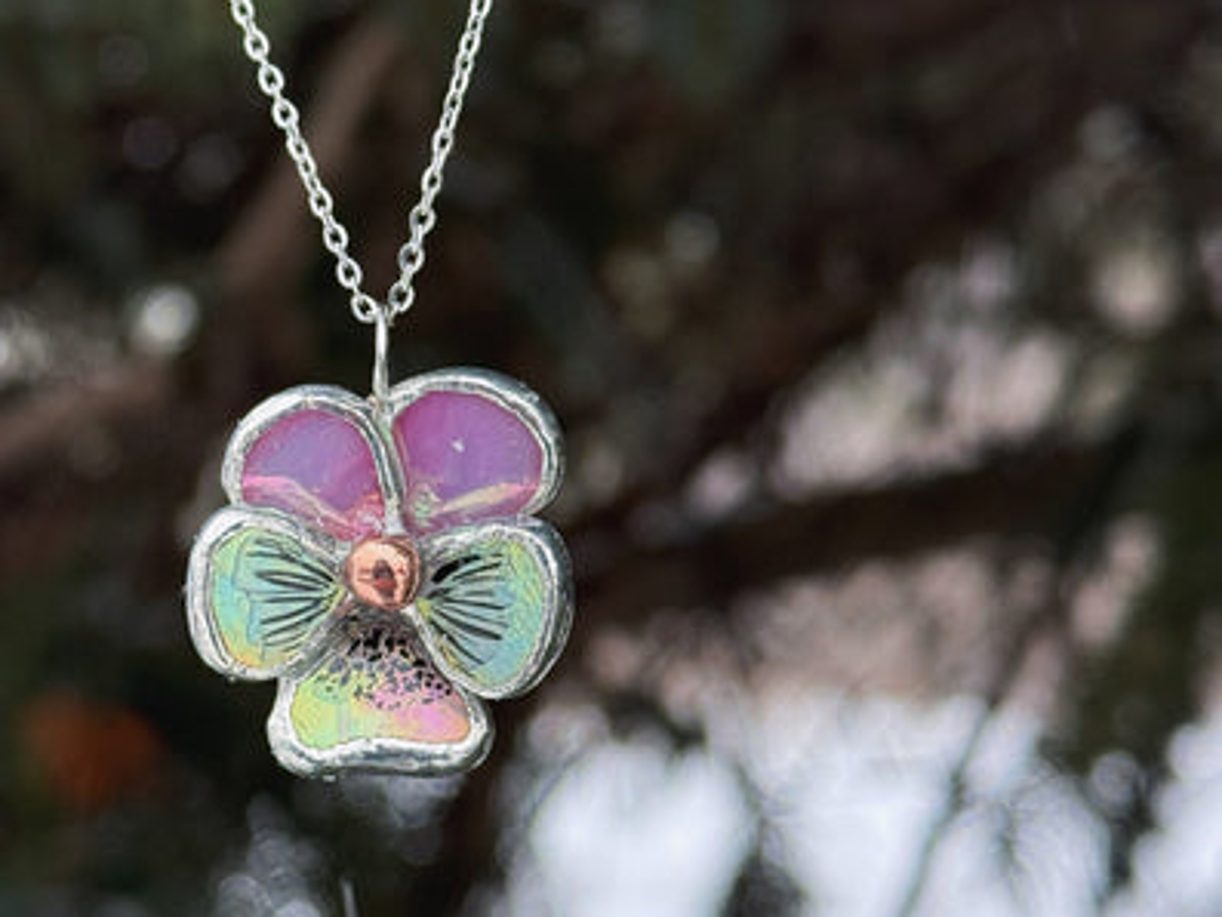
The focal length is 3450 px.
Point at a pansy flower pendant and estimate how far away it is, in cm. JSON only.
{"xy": [386, 567], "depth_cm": 23.8}
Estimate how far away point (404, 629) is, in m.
0.24
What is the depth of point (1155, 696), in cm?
31.4
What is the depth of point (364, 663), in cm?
23.7
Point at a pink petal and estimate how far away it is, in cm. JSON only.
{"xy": [377, 709], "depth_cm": 23.4}
